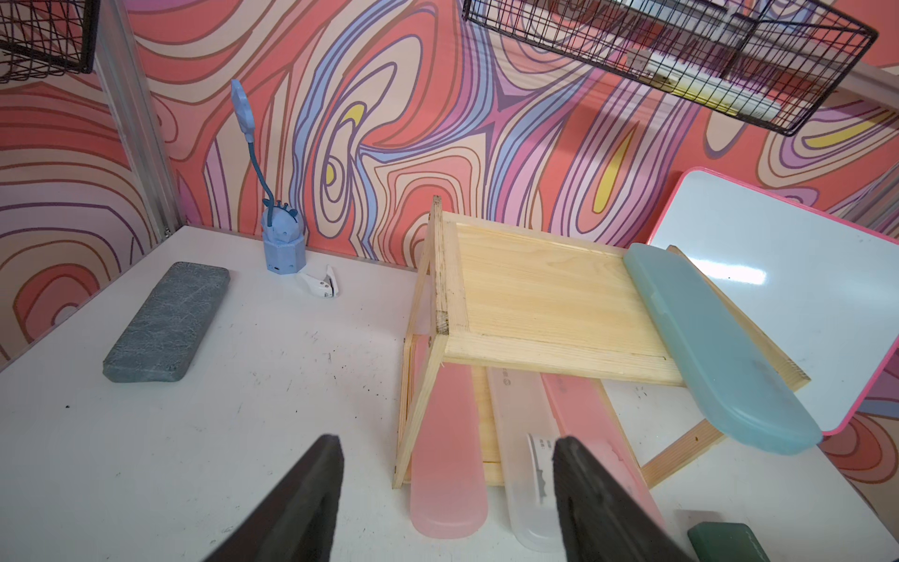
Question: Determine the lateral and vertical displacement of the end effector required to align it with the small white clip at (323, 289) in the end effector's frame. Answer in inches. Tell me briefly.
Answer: It's 7.9in left and 5.9in down in the gripper's frame.

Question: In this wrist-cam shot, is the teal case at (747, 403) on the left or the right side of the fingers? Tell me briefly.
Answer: Hmm, right.

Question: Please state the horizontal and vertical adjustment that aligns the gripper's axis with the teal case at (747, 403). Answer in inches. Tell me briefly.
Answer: You'd move 7.8in right and 3.1in down.

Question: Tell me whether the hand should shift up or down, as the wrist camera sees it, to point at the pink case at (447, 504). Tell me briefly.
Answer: Down, in its own frame.

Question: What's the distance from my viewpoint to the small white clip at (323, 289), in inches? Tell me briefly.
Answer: Looks like 19.3in.

